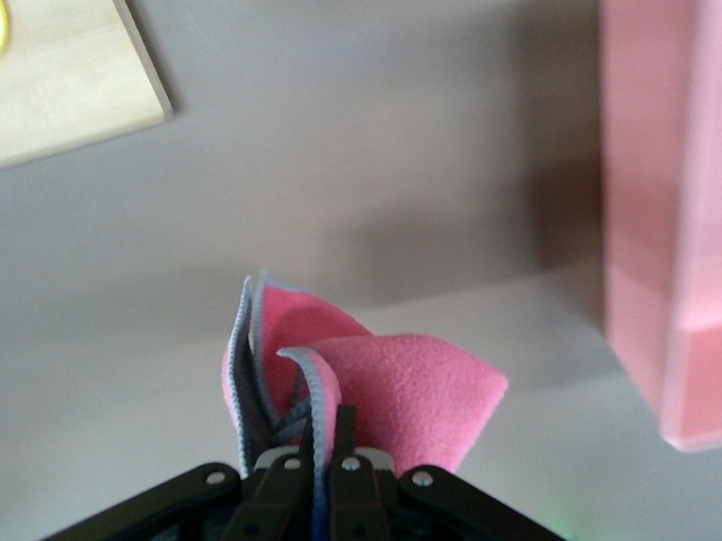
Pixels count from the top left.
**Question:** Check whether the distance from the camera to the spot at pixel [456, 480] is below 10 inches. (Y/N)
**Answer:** Y

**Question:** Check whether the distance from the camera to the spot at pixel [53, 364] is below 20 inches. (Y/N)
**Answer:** Y

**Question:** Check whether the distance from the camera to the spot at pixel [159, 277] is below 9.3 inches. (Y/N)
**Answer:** N

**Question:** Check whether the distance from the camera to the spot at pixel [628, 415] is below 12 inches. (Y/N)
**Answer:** N

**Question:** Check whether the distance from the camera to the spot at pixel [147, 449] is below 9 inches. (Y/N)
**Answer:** N

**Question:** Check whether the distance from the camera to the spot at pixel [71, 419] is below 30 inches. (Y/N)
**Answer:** Y

